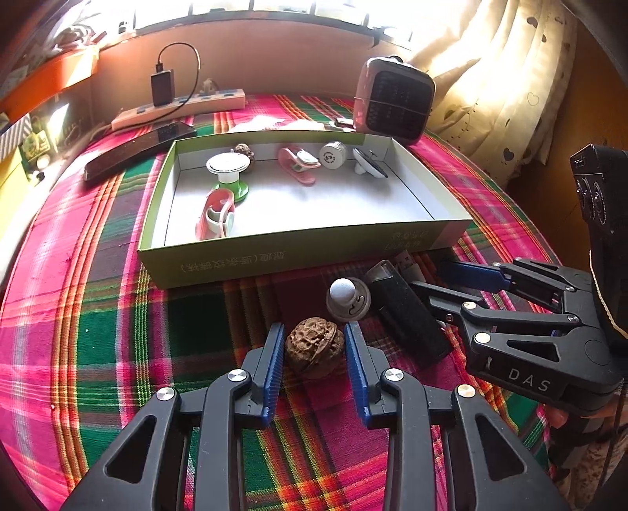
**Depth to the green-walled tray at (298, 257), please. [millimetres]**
142

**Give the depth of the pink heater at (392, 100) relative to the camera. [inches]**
10.5

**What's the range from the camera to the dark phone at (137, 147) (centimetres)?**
21.4

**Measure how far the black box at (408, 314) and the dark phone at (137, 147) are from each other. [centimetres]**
33.5

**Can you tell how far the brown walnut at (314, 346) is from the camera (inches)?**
4.1

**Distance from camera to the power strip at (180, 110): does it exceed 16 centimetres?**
yes

